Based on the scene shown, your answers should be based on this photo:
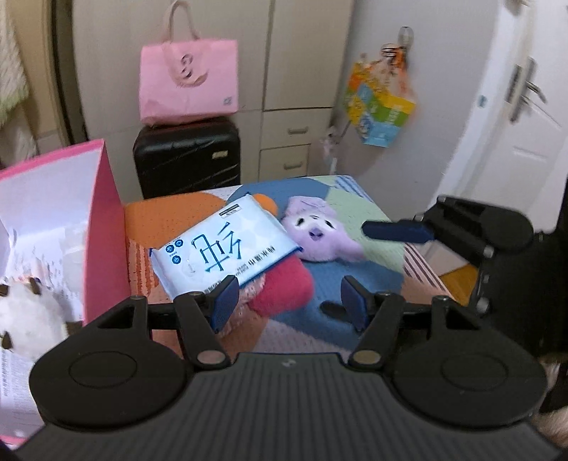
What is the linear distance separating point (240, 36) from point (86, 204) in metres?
0.797

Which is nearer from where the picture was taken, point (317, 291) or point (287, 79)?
point (317, 291)

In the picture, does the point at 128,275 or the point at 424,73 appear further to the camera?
the point at 424,73

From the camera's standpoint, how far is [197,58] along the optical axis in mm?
681

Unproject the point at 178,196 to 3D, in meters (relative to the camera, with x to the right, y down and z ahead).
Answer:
(-0.151, -0.031, 0.347)

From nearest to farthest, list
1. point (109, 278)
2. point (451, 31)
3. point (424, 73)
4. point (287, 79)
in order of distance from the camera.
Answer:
point (109, 278)
point (451, 31)
point (424, 73)
point (287, 79)

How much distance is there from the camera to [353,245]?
27.6 centimetres

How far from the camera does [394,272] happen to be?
11.54 inches

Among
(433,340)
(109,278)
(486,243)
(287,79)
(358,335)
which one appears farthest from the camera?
(287,79)

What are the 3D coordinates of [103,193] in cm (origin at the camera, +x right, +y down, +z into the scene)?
(-17.2, -2.4, 20.6)

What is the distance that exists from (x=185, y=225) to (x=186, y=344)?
0.261m

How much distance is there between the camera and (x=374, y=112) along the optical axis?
74.1 centimetres

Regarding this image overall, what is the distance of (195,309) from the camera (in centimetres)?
9.1

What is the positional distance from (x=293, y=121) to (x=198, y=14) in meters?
0.614

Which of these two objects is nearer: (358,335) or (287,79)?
(358,335)

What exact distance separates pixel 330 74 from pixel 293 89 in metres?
0.186

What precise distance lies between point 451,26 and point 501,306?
0.774m

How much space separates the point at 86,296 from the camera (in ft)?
0.367

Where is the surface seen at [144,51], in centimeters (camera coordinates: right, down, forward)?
(-44.2, -52.1, 61.2)

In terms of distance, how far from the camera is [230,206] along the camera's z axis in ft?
0.835

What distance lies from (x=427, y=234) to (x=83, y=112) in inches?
40.59

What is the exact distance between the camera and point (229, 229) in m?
0.240

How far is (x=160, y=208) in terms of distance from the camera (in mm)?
322
